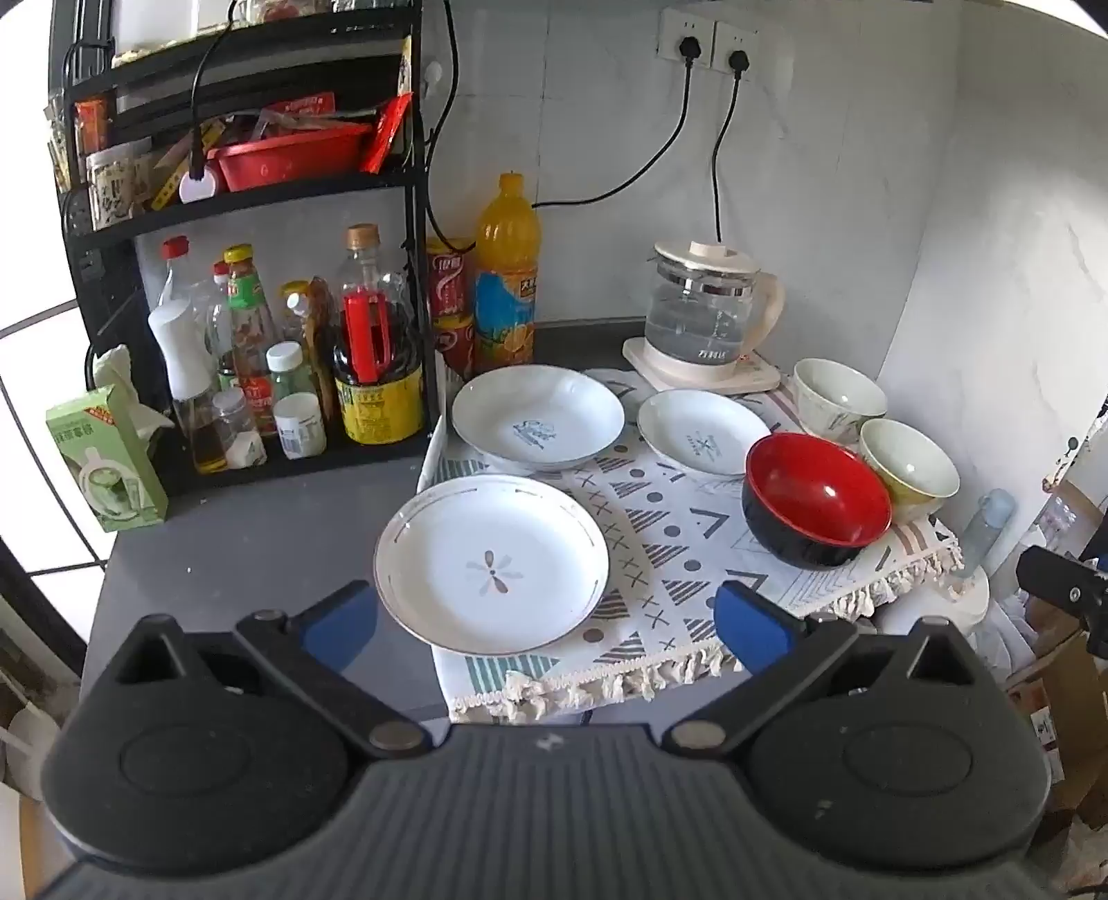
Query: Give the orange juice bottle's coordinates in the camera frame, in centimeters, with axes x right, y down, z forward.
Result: (-4.5, -27.4, 57.7)
